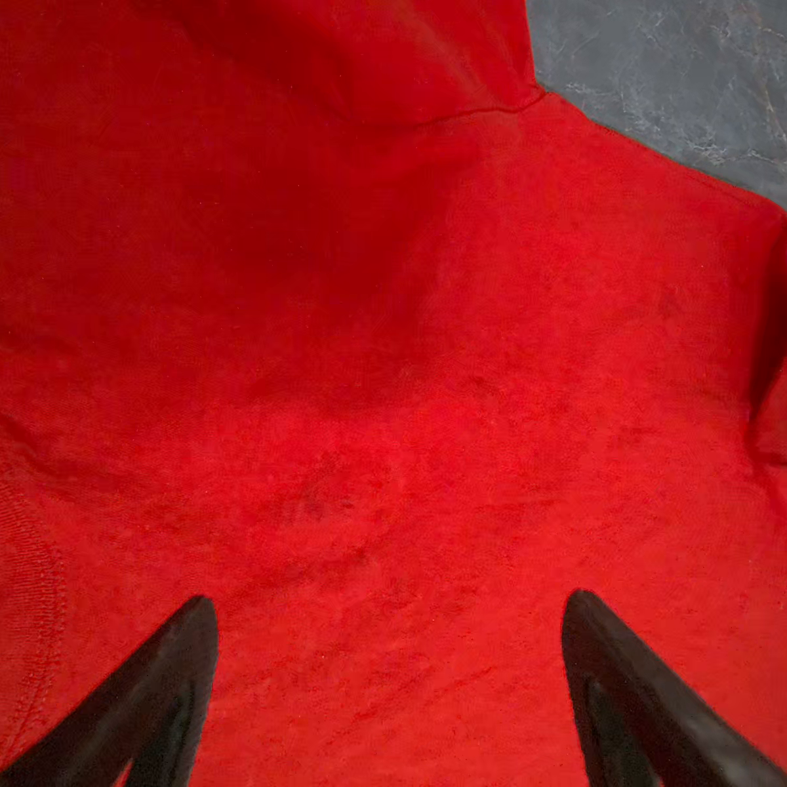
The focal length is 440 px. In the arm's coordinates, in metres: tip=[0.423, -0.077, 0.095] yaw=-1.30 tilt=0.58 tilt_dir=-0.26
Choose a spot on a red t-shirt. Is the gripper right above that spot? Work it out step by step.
Red t-shirt: at (237, 307)
Where the gripper would land: (322, 529)
Error right in the image ≈ -0.031 m
Error up in the image ≈ 0.077 m
Image right, in the arm's axes = (cos(yaw), sin(yaw)) = (cos(-1.30), sin(-1.30)) = (0.267, -0.964)
Image up, in the arm's axes = (-sin(yaw), cos(yaw)) = (0.964, 0.267)
Move = error right * image right + error up * image up = -0.031 * (0.267, -0.964) + 0.077 * (0.964, 0.267) = (0.066, 0.050) m
Goal = tip + move = (0.423, -0.077) + (0.066, 0.050) = (0.489, -0.027) m
Distance to move = sqrt(0.066^2 + 0.050^2) = 0.083 m
Lined up (within 0.02 m)? 0.083 >= 0.02, so no
